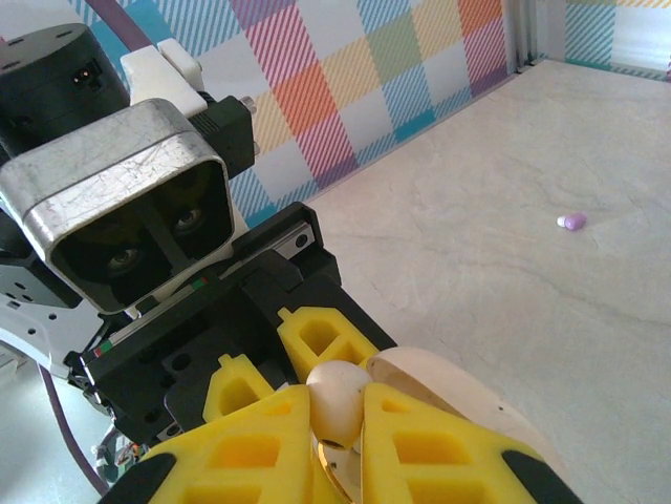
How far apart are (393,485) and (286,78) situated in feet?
2.159

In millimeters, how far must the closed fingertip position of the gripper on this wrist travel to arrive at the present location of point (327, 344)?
36

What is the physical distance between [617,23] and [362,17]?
1.236 feet

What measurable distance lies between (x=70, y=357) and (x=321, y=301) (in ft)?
1.012

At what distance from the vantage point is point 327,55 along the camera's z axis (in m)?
0.642

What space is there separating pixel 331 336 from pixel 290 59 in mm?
594

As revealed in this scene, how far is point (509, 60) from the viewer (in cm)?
78.7

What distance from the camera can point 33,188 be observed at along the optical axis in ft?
0.274

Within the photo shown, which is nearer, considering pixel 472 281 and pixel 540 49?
pixel 472 281

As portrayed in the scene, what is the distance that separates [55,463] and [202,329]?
1.635ft

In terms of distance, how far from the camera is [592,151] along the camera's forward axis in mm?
515

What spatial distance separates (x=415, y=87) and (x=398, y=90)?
35 mm

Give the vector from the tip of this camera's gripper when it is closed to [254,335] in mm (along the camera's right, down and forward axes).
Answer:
(-28, -7, 50)

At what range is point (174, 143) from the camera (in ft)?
0.300

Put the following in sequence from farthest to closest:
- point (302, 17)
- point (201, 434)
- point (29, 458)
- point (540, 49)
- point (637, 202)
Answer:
point (540, 49)
point (302, 17)
point (29, 458)
point (637, 202)
point (201, 434)

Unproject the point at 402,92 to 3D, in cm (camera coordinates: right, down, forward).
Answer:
(12.7, -28.5, 72.9)

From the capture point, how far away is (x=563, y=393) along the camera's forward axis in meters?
0.336

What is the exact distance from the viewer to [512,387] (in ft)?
1.161

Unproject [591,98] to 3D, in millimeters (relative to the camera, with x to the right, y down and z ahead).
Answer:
(378, -225, 591)

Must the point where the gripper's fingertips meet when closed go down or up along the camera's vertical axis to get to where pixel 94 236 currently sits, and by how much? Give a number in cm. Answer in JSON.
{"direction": "up", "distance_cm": 3.9}

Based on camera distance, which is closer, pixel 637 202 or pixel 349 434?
pixel 349 434

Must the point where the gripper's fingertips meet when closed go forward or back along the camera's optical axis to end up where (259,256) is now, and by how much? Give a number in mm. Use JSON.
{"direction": "forward", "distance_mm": 58}

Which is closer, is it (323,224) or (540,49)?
(323,224)

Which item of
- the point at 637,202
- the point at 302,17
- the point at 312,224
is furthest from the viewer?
the point at 302,17

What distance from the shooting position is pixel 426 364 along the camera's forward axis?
100 mm

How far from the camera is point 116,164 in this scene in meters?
0.088

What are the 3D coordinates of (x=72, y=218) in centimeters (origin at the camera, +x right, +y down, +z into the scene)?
(-5.2, -0.7, 8.2)
